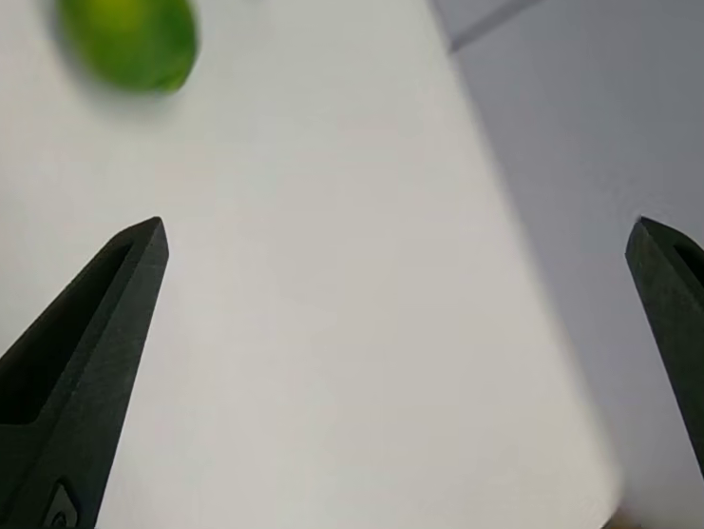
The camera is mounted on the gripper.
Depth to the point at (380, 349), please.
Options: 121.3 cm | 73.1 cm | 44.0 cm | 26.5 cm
44.0 cm
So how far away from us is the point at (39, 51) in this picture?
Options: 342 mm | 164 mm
342 mm
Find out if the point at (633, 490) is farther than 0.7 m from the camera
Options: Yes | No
No
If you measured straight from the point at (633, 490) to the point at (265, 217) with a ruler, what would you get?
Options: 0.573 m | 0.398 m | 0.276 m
0.398 m
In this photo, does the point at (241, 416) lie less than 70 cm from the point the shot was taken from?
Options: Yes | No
Yes
